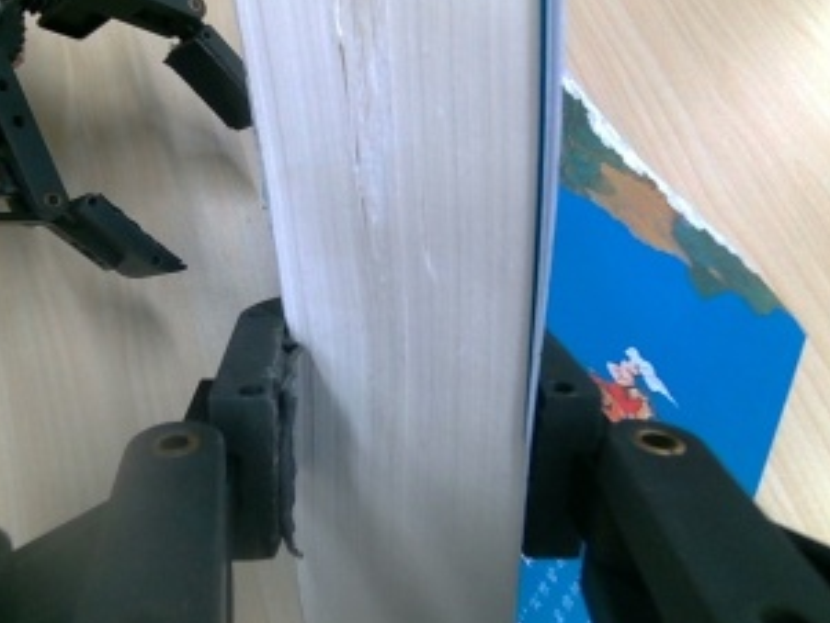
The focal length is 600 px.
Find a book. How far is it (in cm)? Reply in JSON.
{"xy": [409, 188], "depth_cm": 7.6}
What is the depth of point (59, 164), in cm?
25.5
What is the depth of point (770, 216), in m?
0.293
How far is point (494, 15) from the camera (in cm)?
6.7
